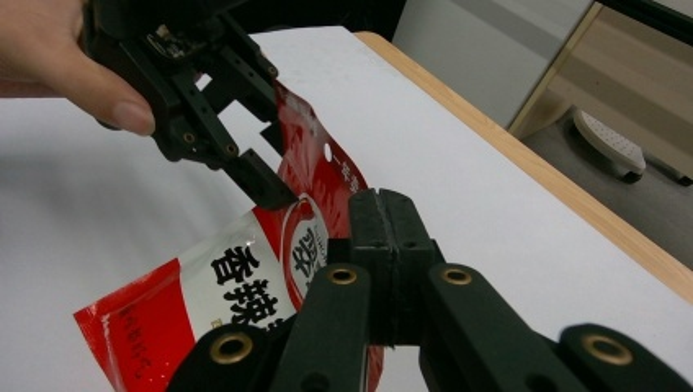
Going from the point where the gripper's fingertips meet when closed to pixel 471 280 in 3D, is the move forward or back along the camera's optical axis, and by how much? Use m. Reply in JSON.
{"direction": "back", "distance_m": 0.043}

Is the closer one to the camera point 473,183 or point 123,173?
point 123,173

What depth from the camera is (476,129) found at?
49.6 cm

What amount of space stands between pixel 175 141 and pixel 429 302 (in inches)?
5.83

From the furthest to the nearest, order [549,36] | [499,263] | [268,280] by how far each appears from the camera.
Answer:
[549,36] → [499,263] → [268,280]

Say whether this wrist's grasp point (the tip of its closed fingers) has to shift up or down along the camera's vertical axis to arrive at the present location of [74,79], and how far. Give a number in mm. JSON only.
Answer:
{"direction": "up", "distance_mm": 58}

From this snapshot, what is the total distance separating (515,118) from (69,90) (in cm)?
154.4

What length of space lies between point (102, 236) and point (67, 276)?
35 mm

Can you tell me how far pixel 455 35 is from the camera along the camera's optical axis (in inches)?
57.31

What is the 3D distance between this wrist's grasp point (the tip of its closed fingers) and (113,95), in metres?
0.13

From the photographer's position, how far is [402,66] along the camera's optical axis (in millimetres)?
571

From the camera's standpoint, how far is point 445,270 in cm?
7.2

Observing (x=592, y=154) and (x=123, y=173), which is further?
(x=592, y=154)

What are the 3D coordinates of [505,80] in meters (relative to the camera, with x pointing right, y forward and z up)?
(0.635, 1.403, 0.456)

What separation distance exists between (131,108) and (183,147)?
0.090 ft

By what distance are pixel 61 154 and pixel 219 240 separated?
0.589 ft

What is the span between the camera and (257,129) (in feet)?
1.22

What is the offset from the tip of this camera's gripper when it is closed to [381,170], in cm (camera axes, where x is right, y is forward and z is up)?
(2.8, 25.9, 3.2)

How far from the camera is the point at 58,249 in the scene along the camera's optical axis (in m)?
0.24

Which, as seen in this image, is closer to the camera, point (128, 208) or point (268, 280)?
point (268, 280)

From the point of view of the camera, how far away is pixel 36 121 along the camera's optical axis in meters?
0.32

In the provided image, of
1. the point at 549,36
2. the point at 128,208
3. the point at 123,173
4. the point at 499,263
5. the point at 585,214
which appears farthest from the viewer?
the point at 549,36

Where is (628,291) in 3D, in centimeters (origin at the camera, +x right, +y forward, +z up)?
(26.6, 33.1, -9.0)

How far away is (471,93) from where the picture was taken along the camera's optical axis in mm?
1527

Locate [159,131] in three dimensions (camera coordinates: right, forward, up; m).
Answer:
(-0.090, 0.171, 0.031)

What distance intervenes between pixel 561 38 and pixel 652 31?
243mm

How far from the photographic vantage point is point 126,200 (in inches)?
11.09
